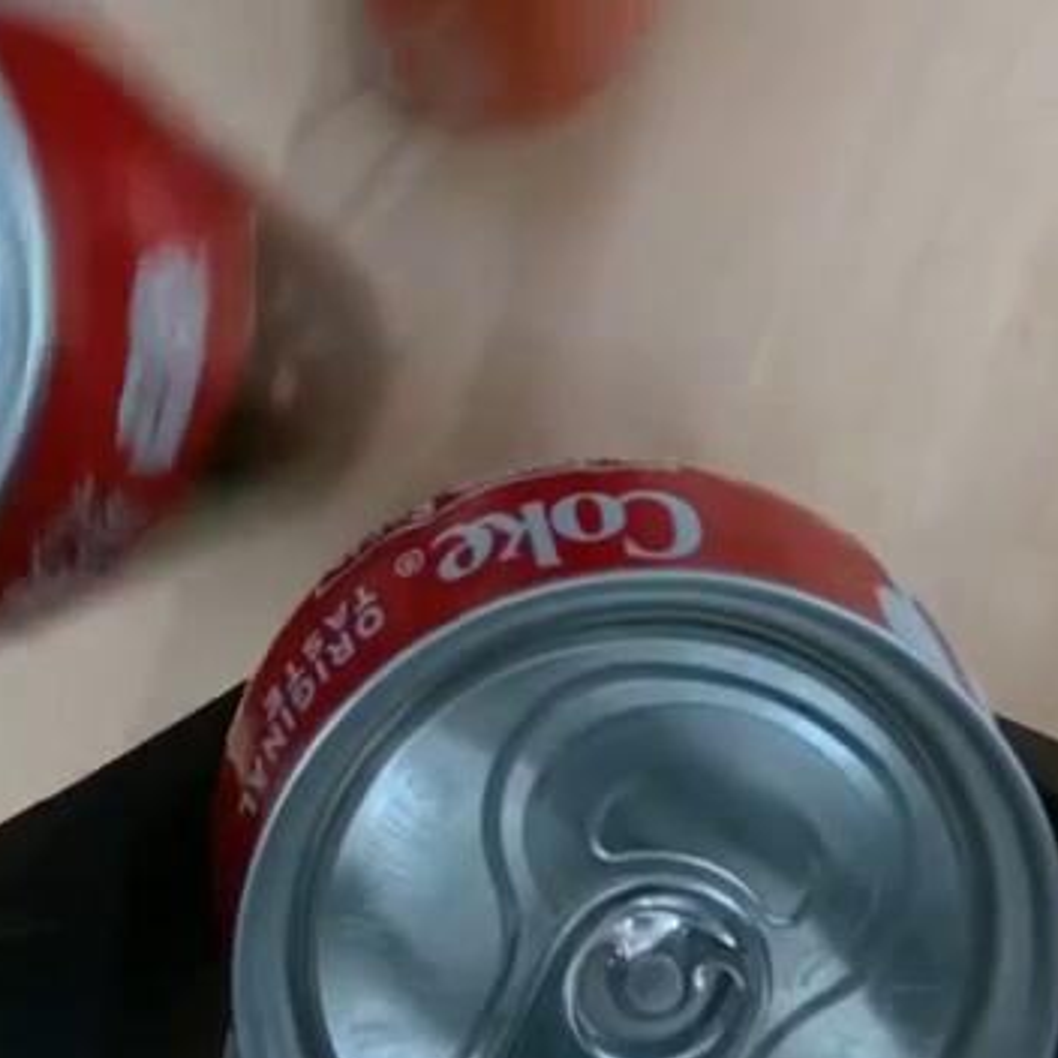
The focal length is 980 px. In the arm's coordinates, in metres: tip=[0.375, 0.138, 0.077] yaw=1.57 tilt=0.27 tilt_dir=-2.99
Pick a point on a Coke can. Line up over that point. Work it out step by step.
Coke can: pixel (635, 788)
Spot straight below the gripper: (593, 713)
Error right in the image: about 0.001 m
Error up in the image: about 0.004 m
Image right, in the arm's axes = (cos(yaw), sin(yaw)) = (cos(1.57), sin(1.57)) = (0.001, 1.000)
Image up, in the arm's axes = (-sin(yaw), cos(yaw)) = (-1.000, 0.001)
Move = error right * image right + error up * image up = 0.001 * (0.001, 1.000) + 0.004 * (-1.000, 0.001) = (-0.004, 0.001) m
Target = tip + move = (0.375, 0.138) + (-0.004, 0.001) = (0.371, 0.139) m
Length of the move = sqrt((-0.004)^2 + 0.001^2) = 0.004 m
Lined up already (within 0.02 m)? 0.004 < 0.02, so yes
